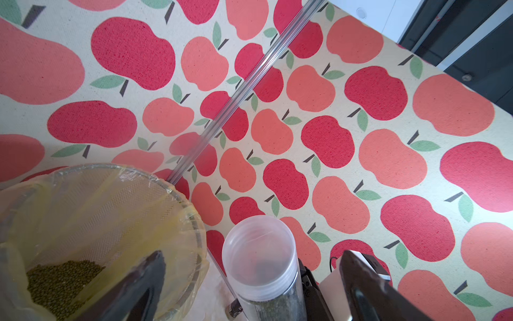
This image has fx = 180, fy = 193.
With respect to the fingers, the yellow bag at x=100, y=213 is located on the left.
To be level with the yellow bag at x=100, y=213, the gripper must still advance 183 millimetres.
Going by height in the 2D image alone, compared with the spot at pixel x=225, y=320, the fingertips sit higher.
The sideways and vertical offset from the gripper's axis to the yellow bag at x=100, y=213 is 275 millimetres to the left and 142 millimetres down.
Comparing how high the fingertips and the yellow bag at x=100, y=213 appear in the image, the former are lower.
